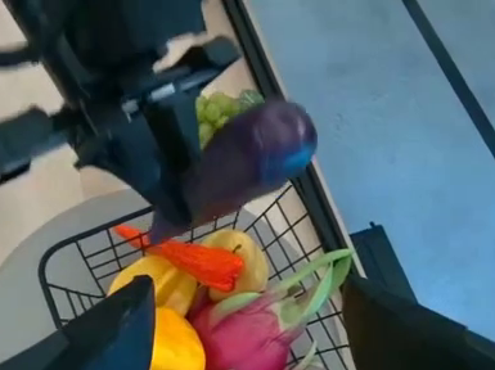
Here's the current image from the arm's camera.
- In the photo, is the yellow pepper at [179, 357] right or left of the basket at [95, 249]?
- right
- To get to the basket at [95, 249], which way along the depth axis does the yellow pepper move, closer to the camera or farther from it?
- farther
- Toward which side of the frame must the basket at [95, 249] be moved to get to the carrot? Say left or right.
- right
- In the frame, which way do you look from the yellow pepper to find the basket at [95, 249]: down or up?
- up
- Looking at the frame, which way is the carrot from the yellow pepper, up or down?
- up
